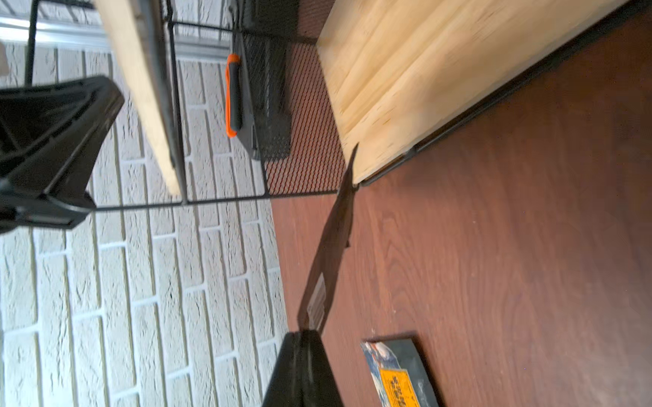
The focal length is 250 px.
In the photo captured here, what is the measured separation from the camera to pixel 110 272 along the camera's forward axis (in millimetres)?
463

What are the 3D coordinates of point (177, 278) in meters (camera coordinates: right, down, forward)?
(-0.318, 0.150, 0.515)

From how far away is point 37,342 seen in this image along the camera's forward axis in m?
0.41

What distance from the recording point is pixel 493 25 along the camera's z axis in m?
0.12

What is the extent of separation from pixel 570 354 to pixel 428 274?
0.08 meters

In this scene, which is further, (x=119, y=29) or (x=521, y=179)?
(x=521, y=179)

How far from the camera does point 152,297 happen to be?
49.0 centimetres

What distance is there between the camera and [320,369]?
7.0cm

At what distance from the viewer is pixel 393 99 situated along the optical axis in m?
0.18

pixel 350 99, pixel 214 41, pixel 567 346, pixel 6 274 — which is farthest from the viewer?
pixel 214 41

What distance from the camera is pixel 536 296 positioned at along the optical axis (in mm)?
133

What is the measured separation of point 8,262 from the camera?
40.2 centimetres

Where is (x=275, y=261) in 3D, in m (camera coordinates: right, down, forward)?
(-0.127, 0.133, 0.611)

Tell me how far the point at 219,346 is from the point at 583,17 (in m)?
0.65

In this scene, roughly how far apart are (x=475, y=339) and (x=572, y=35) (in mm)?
149

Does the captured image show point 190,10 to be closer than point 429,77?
No

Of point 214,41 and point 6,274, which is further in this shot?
point 214,41

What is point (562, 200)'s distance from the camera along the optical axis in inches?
4.75

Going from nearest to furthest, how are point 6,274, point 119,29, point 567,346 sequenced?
point 119,29
point 567,346
point 6,274

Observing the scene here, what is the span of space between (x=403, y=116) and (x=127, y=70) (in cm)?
15.4

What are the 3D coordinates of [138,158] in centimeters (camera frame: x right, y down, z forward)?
(-40.1, -8.9, 50.7)

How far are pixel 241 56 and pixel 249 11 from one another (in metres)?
0.06

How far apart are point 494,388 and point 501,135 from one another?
13.4 cm
